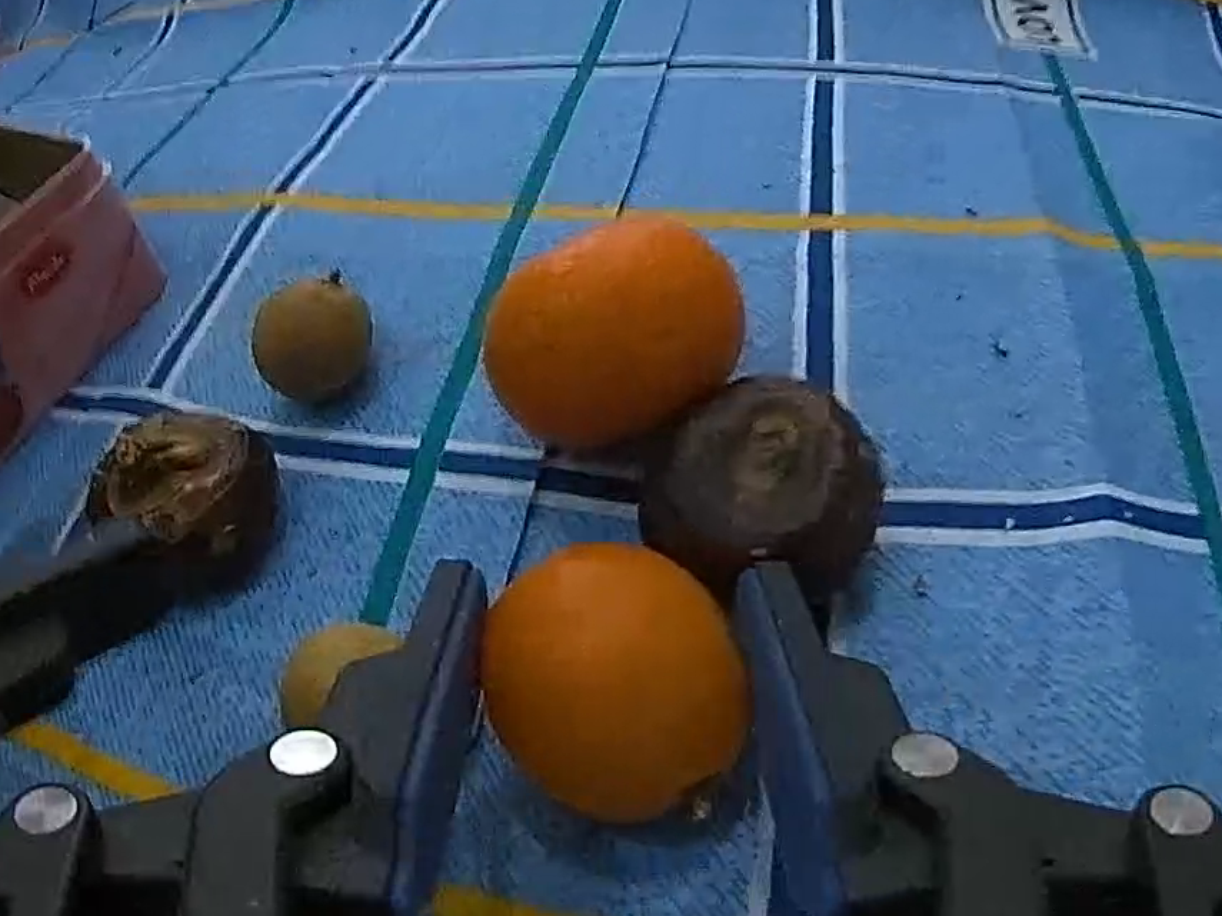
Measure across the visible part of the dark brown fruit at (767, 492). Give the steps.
True size ≈ 3.7 cm
Opposite edges: (678, 421), (861, 566)
Apparent size = sqrt((861 - 678)^2 + (566 - 421)^2) = 233 px
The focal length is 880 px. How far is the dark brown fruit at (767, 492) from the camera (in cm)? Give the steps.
Depth = focal length * true size / apparent size = 880 * 3.7 / 233 = 14.0 cm
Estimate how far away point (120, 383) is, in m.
0.197
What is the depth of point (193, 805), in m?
0.070
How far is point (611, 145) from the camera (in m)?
0.237
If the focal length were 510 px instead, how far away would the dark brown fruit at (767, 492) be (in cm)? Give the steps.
Depth = focal length * true size / apparent size = 510 * 3.7 / 233 = 8.1 cm
